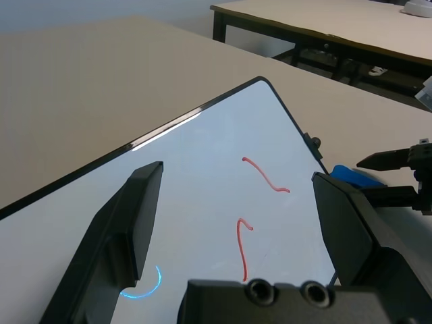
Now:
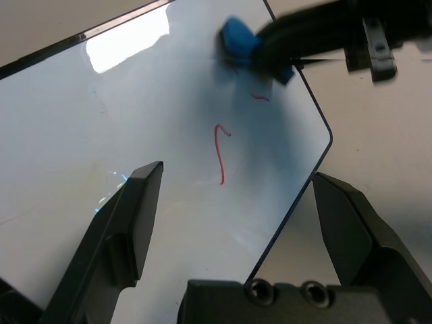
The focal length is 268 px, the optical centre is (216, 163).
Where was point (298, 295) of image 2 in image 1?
on the gripper
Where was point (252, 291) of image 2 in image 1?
on the gripper
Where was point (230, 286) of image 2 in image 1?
on the gripper
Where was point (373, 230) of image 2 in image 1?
on the gripper
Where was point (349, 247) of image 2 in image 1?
on the gripper
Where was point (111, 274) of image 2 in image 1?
on the gripper
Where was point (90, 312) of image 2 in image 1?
on the gripper
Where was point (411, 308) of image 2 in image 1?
on the gripper
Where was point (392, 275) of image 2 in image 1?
on the gripper
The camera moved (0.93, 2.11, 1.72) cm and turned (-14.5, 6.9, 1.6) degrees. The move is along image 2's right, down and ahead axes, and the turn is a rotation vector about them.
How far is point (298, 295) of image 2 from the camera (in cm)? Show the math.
Same point in image 1: it moves with the camera, so can't triangulate
Estimated depth ≈ 5.9 cm
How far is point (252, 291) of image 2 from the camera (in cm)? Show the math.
Same point in image 1: it moves with the camera, so can't triangulate
Estimated depth ≈ 6.0 cm
